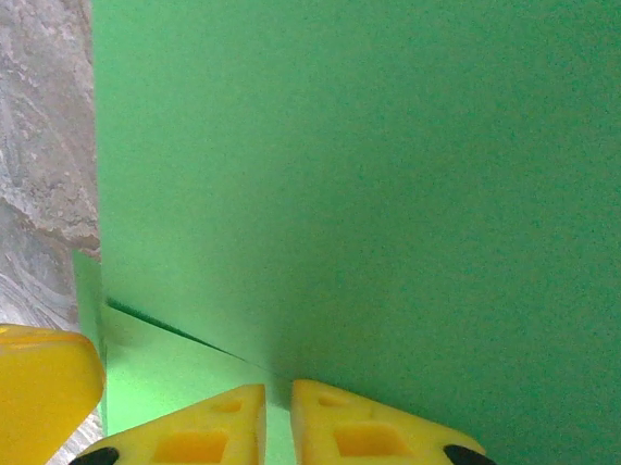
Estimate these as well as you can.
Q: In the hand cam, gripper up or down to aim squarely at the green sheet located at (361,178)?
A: up
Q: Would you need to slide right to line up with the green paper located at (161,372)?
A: No.
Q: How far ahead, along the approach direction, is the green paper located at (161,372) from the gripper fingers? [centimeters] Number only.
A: 2.4
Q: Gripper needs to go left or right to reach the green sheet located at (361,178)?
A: right
